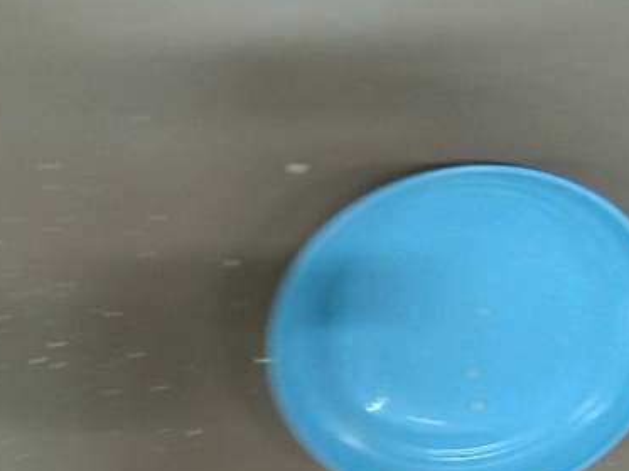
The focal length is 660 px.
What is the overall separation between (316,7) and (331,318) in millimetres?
152

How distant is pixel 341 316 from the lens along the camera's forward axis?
1.135 feet

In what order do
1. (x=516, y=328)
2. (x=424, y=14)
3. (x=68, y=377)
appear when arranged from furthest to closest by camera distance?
(x=68, y=377), (x=516, y=328), (x=424, y=14)

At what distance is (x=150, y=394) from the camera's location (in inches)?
14.74

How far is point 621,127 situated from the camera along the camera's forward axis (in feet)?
1.04

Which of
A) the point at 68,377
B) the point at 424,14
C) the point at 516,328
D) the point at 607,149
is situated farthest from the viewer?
the point at 68,377

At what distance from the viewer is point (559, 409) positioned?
0.36m

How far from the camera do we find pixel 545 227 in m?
0.32

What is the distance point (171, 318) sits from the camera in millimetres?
356

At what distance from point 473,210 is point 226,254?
0.13 m

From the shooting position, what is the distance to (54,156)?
1.064 feet

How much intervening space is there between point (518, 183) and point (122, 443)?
0.27m

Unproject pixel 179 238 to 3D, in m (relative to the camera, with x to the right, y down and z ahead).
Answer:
(-0.071, 0.002, 0.339)

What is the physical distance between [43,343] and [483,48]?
0.28 metres

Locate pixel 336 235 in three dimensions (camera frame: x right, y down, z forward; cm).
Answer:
(1.0, 0.0, 32.3)

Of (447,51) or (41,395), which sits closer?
(447,51)

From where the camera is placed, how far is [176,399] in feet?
1.23

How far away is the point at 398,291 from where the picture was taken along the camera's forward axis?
0.34m

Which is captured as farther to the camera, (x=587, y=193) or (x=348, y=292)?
(x=348, y=292)

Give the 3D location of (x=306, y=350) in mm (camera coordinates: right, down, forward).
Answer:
(-5, 62, 347)

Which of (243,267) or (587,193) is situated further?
(243,267)

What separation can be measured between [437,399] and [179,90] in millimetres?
215

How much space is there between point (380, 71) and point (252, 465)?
241mm
